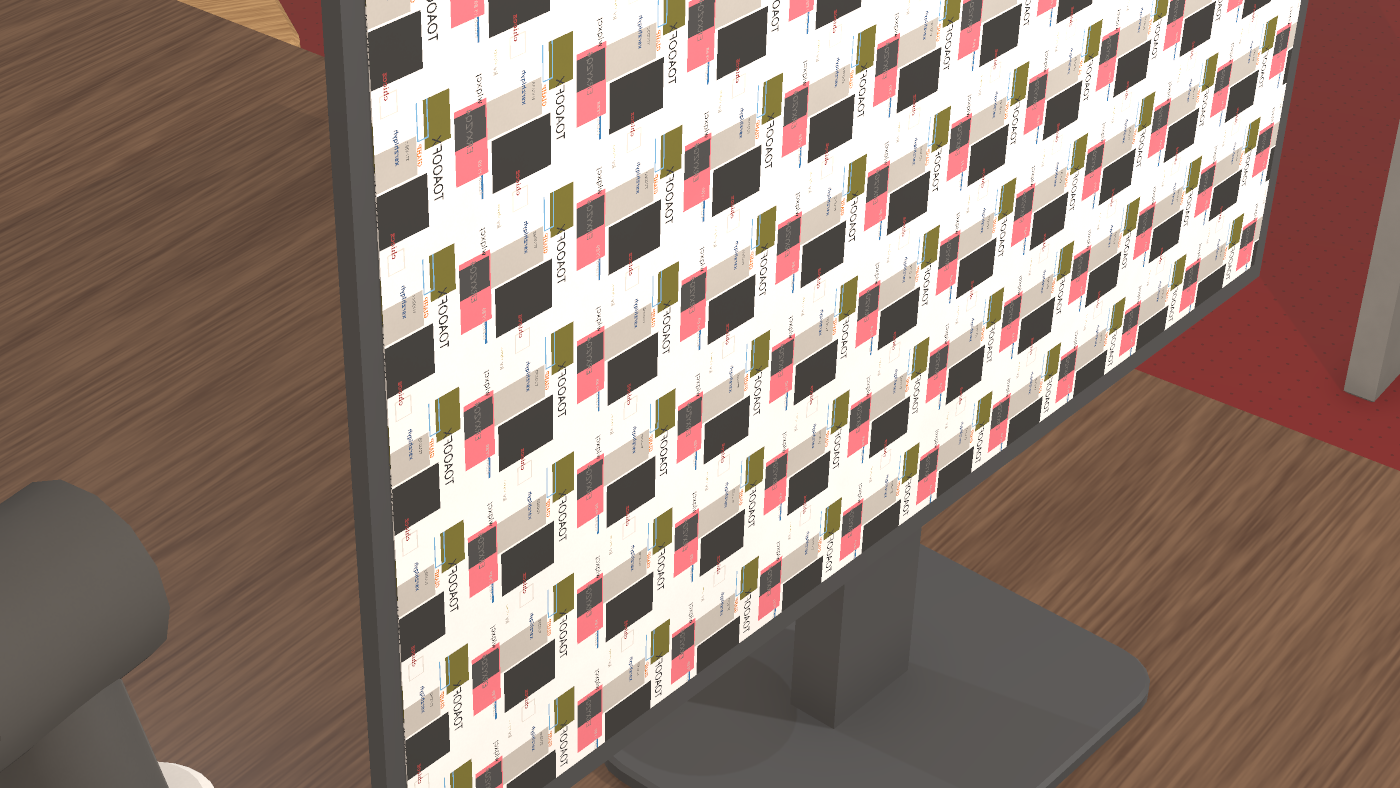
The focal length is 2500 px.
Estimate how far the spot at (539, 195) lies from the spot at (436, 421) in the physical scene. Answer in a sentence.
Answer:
My estimate is 3 inches.
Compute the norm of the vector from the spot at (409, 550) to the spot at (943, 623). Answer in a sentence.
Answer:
It's about 17 inches.
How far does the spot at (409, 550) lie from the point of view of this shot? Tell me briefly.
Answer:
Around 32 inches.
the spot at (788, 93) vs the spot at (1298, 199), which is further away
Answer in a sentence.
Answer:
The spot at (1298, 199) sits farther back.
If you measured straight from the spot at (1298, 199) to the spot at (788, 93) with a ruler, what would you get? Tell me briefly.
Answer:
Estimated: 91 inches.
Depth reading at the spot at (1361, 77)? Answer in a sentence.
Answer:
I'd estimate 131 inches.
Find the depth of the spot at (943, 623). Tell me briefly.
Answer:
Roughly 46 inches from the viewpoint.
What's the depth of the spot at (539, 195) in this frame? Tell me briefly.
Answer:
Roughly 31 inches.
